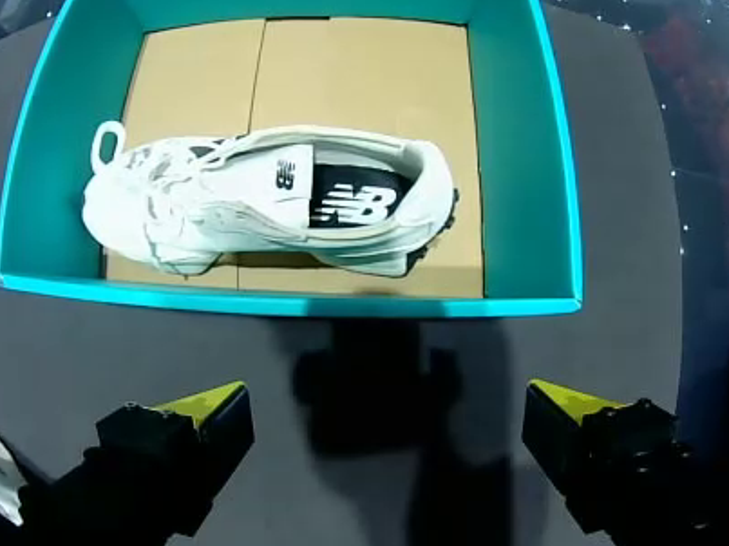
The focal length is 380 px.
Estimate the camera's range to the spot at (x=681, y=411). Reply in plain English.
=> It's about 13.2 inches away.
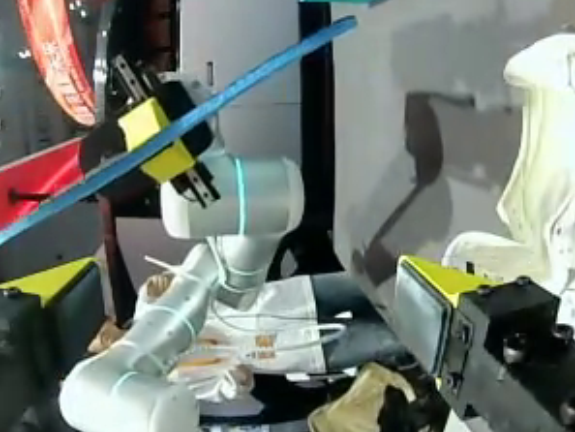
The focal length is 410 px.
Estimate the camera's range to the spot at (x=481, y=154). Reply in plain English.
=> It's about 18.0 inches away.
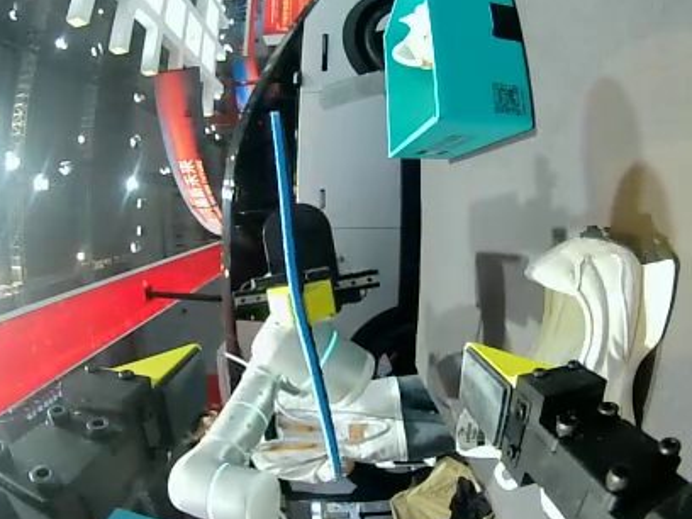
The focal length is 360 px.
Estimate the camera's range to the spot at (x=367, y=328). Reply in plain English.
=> It's about 111.6 inches away.
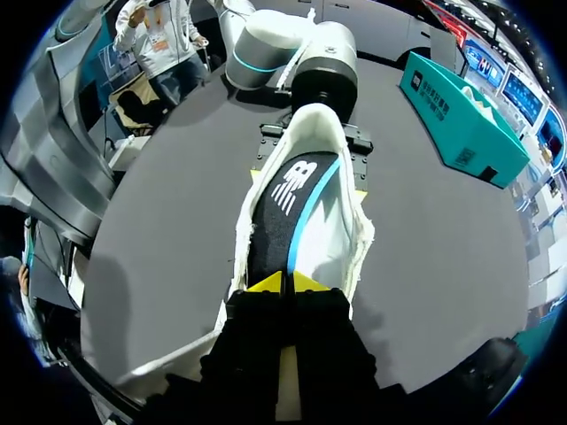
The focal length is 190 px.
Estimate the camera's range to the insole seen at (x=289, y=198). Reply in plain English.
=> It's about 5.0 inches away.
